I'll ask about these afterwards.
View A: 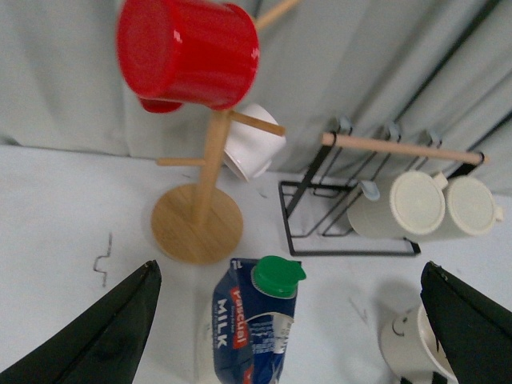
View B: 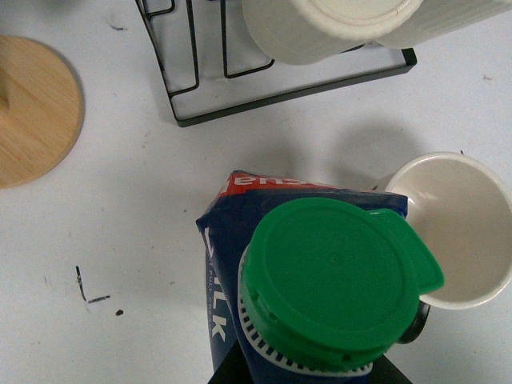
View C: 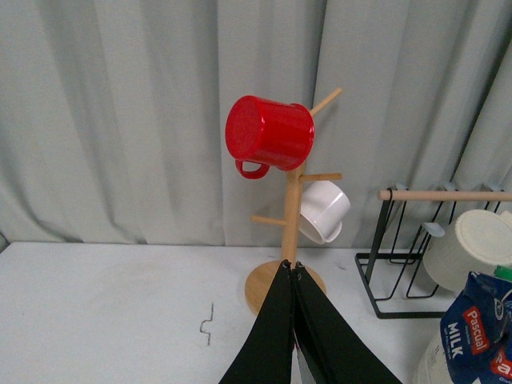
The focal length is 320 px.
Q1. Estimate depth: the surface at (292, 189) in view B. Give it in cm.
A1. 9 centimetres

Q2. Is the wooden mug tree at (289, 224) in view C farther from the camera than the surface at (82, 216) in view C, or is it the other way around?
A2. the surface at (82, 216) in view C

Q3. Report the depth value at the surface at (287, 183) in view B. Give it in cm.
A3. 10 centimetres

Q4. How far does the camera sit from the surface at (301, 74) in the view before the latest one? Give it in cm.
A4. 29 centimetres

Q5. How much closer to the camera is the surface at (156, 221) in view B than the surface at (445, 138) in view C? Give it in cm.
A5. 19 centimetres

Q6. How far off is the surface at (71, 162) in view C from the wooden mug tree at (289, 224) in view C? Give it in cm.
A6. 33 centimetres

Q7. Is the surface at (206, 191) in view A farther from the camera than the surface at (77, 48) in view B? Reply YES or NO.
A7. YES

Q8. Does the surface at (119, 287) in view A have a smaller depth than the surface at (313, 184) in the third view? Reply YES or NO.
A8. YES

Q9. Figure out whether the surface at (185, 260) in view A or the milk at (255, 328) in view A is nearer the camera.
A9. the milk at (255, 328) in view A

